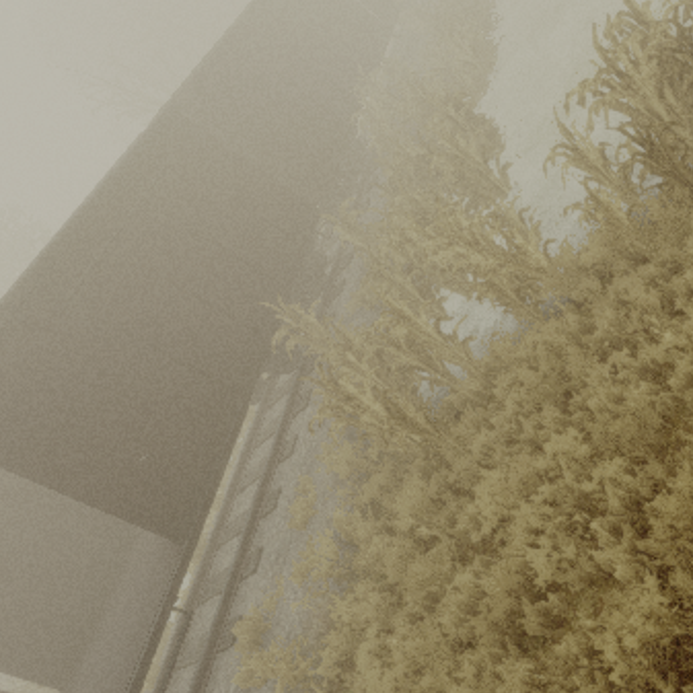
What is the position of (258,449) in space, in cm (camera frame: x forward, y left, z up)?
(1327, 167, -200)

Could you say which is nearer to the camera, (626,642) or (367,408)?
(626,642)

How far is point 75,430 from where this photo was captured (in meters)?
9.21

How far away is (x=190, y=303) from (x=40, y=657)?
19.3 ft

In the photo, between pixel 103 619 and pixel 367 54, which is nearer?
pixel 103 619

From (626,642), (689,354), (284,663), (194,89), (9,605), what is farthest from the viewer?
(194,89)

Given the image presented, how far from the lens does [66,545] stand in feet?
38.4

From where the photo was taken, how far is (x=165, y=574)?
9259 millimetres

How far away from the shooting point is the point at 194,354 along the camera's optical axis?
35.6 feet

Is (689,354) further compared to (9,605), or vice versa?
(9,605)

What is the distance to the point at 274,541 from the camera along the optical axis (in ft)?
33.1

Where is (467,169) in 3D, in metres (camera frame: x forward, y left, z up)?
(11.05, -2.11, 3.04)

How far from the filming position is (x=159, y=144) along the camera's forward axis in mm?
12733

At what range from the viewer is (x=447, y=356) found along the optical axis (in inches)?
334

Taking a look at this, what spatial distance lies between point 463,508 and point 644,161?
4045mm

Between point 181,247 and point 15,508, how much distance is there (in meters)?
5.09

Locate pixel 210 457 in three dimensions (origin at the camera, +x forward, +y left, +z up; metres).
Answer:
(10.10, 1.96, -1.63)

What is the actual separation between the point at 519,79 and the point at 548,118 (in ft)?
11.0

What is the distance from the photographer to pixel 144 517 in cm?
914

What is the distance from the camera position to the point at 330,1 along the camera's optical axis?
19717 millimetres

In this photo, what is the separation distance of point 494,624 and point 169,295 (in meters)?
7.55

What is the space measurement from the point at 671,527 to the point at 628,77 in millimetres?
4687

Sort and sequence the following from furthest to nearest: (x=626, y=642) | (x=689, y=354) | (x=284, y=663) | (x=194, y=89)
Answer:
(x=194, y=89), (x=284, y=663), (x=689, y=354), (x=626, y=642)
